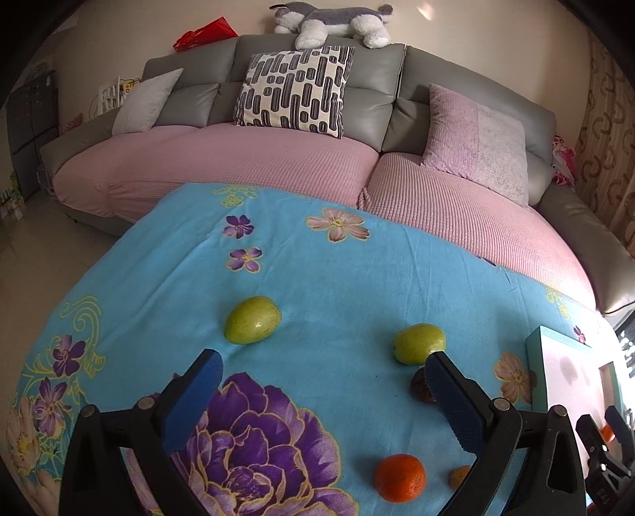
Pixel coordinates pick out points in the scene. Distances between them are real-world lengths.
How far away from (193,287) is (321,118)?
67.8 centimetres

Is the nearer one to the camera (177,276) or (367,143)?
(177,276)

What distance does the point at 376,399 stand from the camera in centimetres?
18.0

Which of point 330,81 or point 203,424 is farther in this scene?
point 330,81

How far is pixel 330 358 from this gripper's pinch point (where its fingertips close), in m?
0.078

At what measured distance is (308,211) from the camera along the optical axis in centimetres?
34.4

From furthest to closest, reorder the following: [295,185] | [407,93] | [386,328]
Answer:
[407,93], [295,185], [386,328]

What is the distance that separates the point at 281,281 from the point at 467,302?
0.745ft

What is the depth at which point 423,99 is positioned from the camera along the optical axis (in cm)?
69.1

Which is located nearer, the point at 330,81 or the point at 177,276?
the point at 177,276

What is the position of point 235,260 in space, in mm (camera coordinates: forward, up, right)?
(260, 22, -96)

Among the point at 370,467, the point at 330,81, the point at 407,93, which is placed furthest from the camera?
the point at 407,93

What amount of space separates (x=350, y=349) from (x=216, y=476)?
156mm

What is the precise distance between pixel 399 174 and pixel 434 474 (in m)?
0.594

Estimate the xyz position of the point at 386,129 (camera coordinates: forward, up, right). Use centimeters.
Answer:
(76.7, 56.6, 24.5)

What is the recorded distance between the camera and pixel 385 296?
0.257 meters

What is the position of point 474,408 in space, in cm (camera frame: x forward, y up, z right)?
(6.3, -4.4, 5.2)

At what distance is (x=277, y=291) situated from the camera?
24.2 cm

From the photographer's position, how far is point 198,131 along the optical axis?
66.1 centimetres

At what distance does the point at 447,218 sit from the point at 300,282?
33.3 centimetres

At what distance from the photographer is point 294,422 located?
0.157m

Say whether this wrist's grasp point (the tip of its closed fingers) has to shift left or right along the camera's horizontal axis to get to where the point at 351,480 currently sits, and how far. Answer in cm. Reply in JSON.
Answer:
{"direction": "right", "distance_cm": 2.1}

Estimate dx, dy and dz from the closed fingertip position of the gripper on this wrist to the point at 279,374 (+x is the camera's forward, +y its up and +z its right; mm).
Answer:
(54, -42, -33)

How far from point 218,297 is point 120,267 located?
146mm

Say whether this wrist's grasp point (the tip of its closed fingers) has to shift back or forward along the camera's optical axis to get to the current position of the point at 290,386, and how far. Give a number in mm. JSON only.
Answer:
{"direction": "forward", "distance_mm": 49}

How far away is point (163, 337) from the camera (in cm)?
18.3

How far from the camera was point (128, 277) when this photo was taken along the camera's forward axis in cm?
21.5
